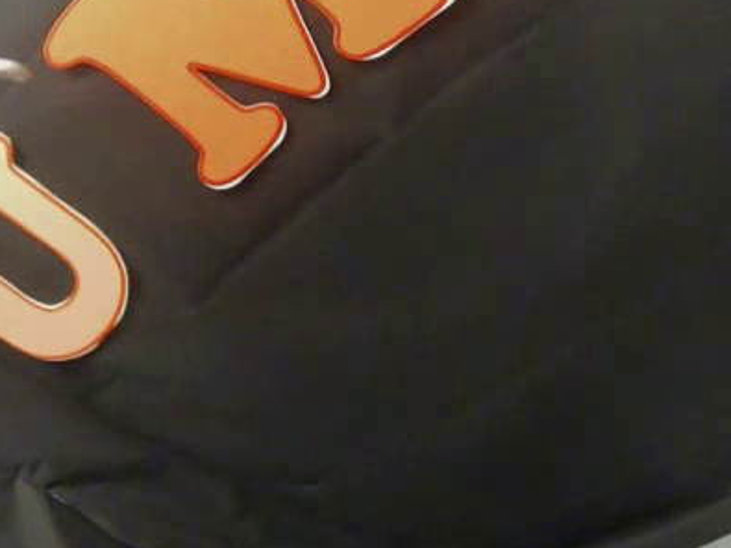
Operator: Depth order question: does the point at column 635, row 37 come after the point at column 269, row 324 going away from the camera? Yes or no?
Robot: no
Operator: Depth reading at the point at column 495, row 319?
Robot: ~71 centimetres
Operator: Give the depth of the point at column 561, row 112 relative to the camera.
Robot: ~59 centimetres
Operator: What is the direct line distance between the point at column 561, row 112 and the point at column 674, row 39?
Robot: ~17 centimetres
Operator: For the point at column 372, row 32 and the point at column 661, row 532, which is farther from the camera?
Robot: the point at column 661, row 532
